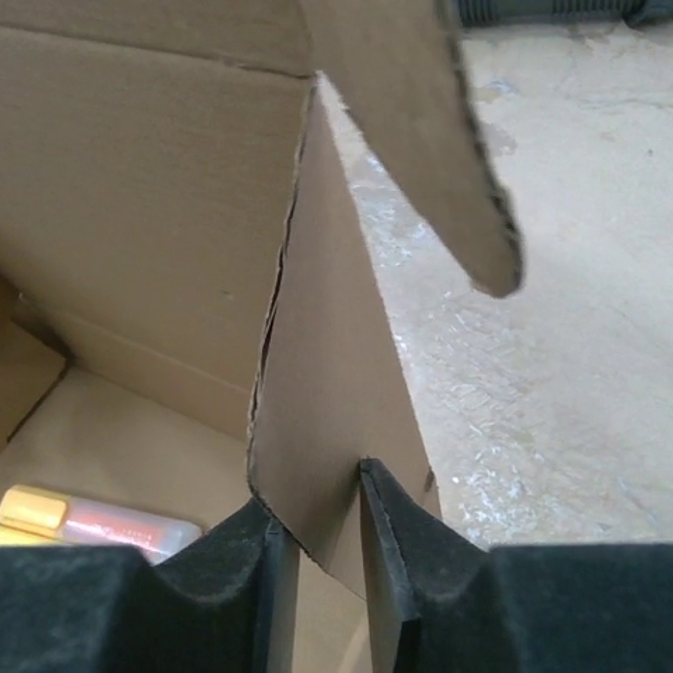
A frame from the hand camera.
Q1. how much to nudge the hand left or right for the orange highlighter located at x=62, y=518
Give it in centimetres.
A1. Probably 14.2 centimeters left.

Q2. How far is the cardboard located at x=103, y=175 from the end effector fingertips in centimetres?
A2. Looks like 8.7 centimeters.

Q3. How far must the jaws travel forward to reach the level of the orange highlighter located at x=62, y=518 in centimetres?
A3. That'd be 6.8 centimeters.

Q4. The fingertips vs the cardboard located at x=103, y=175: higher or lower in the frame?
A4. The fingertips are lower in the frame.

